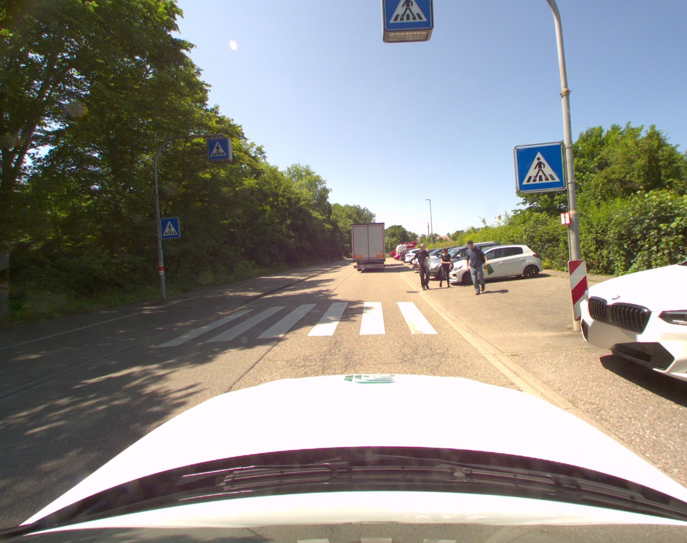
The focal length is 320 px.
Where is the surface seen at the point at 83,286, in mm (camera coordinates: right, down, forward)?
(-9573, 527, 12476)

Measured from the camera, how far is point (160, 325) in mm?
8722

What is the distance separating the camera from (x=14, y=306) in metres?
10.5

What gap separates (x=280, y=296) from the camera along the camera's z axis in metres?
13.3

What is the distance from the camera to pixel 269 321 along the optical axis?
779 cm

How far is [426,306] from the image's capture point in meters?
9.03

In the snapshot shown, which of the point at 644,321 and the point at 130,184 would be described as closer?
the point at 644,321

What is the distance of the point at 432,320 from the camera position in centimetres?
715

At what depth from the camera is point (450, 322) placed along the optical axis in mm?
6759

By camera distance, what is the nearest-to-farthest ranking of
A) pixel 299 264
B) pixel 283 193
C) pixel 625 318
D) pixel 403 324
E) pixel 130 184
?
pixel 625 318 < pixel 403 324 < pixel 130 184 < pixel 283 193 < pixel 299 264

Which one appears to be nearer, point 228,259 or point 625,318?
point 625,318

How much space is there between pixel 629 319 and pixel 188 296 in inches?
566

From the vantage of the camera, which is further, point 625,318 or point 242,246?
point 242,246

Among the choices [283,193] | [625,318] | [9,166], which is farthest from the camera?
[283,193]

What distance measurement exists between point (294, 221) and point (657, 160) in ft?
107

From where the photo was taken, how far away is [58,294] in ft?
37.5

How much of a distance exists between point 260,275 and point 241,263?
5.33 feet

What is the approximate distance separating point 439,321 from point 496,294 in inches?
146

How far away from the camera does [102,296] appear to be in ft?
38.8

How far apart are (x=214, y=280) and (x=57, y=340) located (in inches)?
485

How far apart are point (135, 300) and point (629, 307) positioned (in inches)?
570

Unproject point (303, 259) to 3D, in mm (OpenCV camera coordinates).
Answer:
(-5691, -1826, 46390)

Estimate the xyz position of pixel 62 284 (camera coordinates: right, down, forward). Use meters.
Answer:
(-9.55, 0.41, 11.56)
